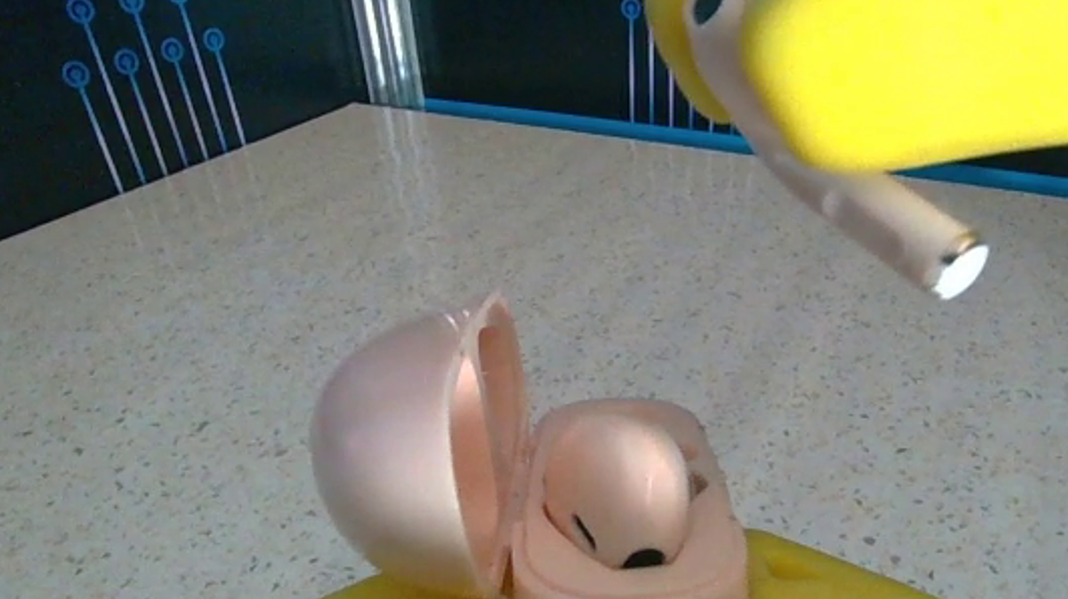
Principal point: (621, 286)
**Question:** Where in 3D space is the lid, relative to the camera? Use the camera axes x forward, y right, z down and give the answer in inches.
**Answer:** (2.4, -0.6, 0.4)

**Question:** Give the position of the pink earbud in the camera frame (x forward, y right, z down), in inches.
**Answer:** (2.5, 0.0, 0.7)

